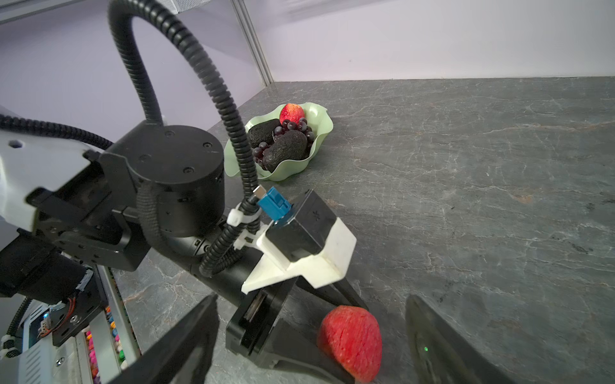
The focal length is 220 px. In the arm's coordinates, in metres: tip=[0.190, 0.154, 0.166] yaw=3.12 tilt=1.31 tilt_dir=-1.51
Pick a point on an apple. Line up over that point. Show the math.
Apple: pixel (351, 335)
Where the gripper would land: (358, 374)
Error right in the image ≈ 0.005 m, after correcting for the viewing angle (in raw pixels, the point is left of the landing spot)
Error up in the image ≈ 0.015 m
Image right, in the arm's axes = (cos(yaw), sin(yaw)) = (cos(3.12), sin(3.12)) = (-1.000, 0.022)
Image up, in the arm's axes = (-sin(yaw), cos(yaw)) = (-0.022, -1.000)
Move = error right × image right + error up × image up = 0.005 × (-1.000, 0.022) + 0.015 × (-0.022, -1.000) = (-0.005, -0.015) m
Target = tip + move = (0.190, 0.154) + (-0.005, -0.015) = (0.185, 0.139) m
Distance to move = √((-0.005)² + (-0.015)²) = 0.016 m
Lined up before the move (within 0.02 m)? 0.016 < 0.02, so yes
